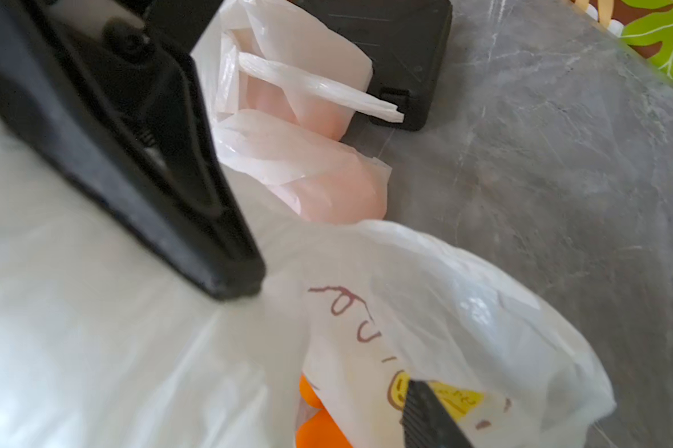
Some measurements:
- Sideways distance, fingertips to the bag handle at [279, 74] in mm? Positive means right.
= -37
- Forward gap along the gripper's axis between gripper tips and the bag handle at [279, 74] in mm?
= 289
- Which way, up or down in its own camera frame, should the end effector shift to point directly at the bag handle at [279, 74]?
= up
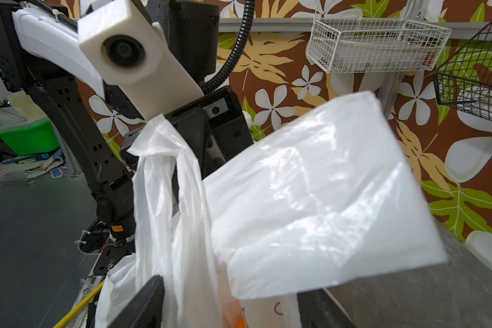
- Sideways distance, fingertips to the printed plastic bag at [320, 214] in mm? Use signs: + is right.
= 28
- Which way, up or down in its own camera frame, should the end effector shift to point directly at the printed plastic bag at [320, 214]?
= up
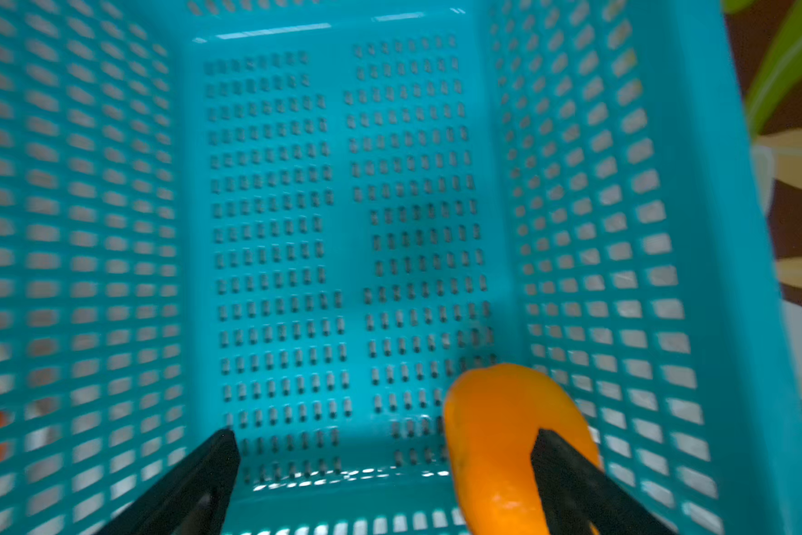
- Sideways distance, fingertips to the orange at [505, 401] in mm? Use signs: + is right.
= 52
- Which way, up or down in its own camera frame, should the end effector shift to point directly at the teal lattice basket at [286, 209]?
= up
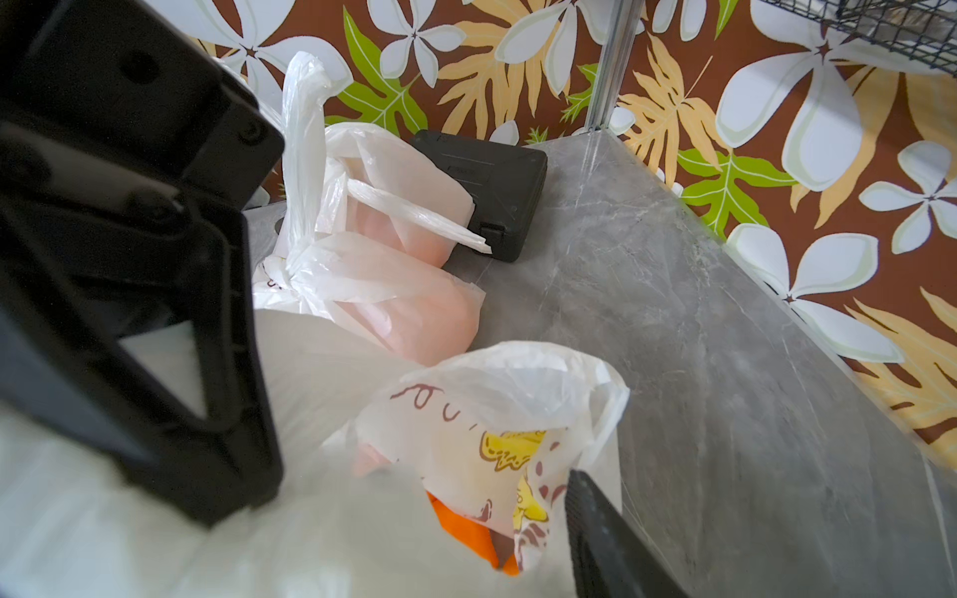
- Sideways distance, fingertips to the bag handle at [387, 202] in mm? Positive means right.
= -91
- Which way, up or down in its own camera frame, should the end effector shift to point directly at the bag handle at [387, 202]?
= up
